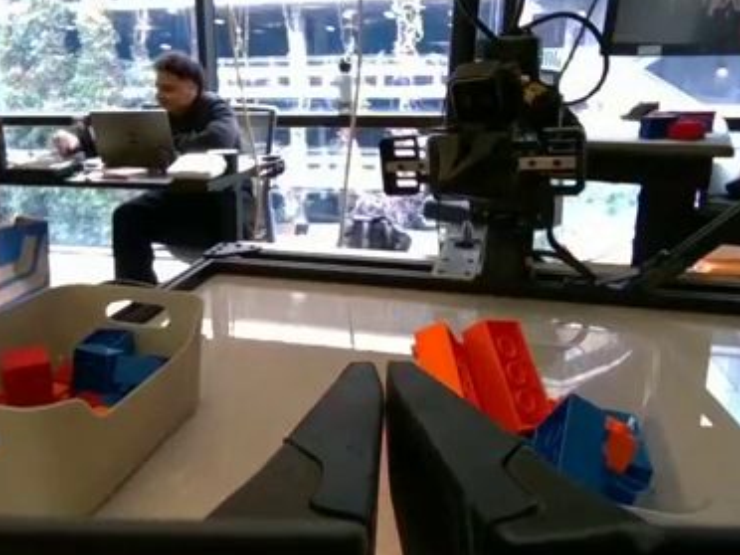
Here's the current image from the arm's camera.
How far is the blue block at [92, 357] from me, looking through this camera?

0.454 meters, roughly.

Roughly how long would you say the orange block at [518, 404] is?

It comes to about 0.062 meters.

How far apart, point to point, are the white plastic tub at [66, 454] and the blue block at [92, 357]?

Roughly 0.115 meters.

